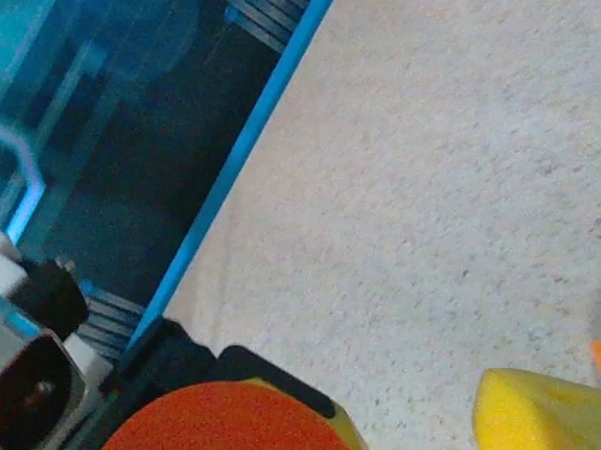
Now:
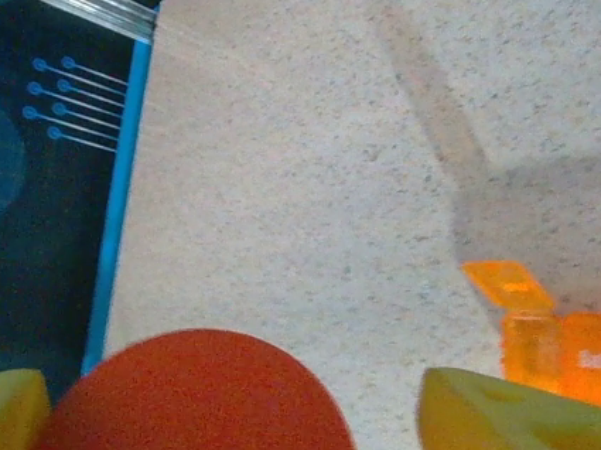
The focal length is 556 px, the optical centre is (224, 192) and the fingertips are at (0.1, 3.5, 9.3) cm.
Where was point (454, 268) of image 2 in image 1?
[582, 327]
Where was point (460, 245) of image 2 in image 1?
out of view
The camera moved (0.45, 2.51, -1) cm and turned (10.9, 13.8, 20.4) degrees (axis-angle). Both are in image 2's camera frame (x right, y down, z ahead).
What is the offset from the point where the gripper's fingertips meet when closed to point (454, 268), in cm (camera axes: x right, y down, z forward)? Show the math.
Match in image 1: (582, 327)
Lens distortion: small
With the camera's turn undone = (582, 327) rotated by (-10.9, -13.8, -20.4) degrees = (466, 316)
Shift in y = 316 - 268 = 48 px
Pixels from centre = 316 - 192 = 124 px
Depth = (focal length * move down - pixels from centre * move ahead) / shift = (556 * 2.51 - 124 * (-1)) / 48 = (1395.56 - (-124)) / 48 = 1519.56 / 48 = 31.7 cm
Right of the camera = (x - centre x) * depth / focal length = (454 - 224) * 31.7 / 556 = 13.1 cm
Down from the camera = (y - centre y) * depth / focal length = (268 - 192) * 31.7 / 556 = 4.3 cm
Offset = (right, down, depth) - fingertips = (13.1, 4.3, 31.7) - (0.1, 3.5, 9.3) = (13.0, 0.8, 22.4) cm
Would the fingertips close on that exact spot? no
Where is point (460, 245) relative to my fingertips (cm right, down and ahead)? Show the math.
Match in image 1: out of view, so can't triangulate
Estimated depth ≈ 32.4 cm
Right of the camera = (x - centre x) * depth / focal length = (460 - 224) * 32.4 / 556 = 13.8 cm
Down from the camera = (y - centre y) * depth / focal length = (245 - 192) * 32.4 / 556 = 3.1 cm
Offset = (right, down, depth) - fingertips = (13.8, 3.1, 32.4) - (0.1, 3.5, 9.3) = (13.7, -0.4, 23.1) cm
Would the fingertips close on that exact spot? no
